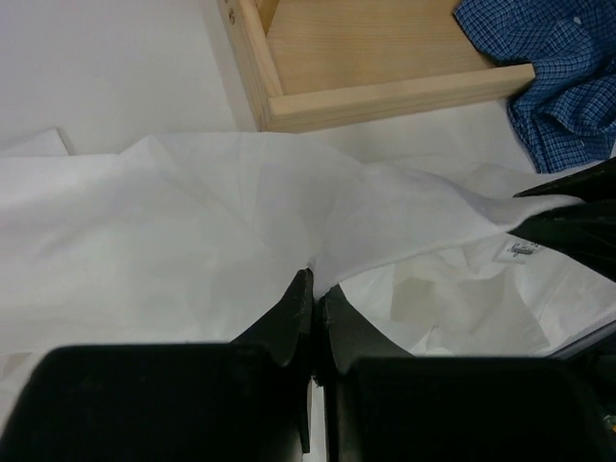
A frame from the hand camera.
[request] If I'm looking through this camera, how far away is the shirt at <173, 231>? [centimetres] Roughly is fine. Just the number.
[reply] 31
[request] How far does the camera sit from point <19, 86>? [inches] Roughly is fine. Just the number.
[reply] 11
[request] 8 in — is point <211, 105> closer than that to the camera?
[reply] No.
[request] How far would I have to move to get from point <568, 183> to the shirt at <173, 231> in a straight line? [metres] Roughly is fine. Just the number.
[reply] 0.27
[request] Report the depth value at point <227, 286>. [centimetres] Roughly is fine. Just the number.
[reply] 32
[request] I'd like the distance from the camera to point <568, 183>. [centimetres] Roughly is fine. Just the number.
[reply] 17
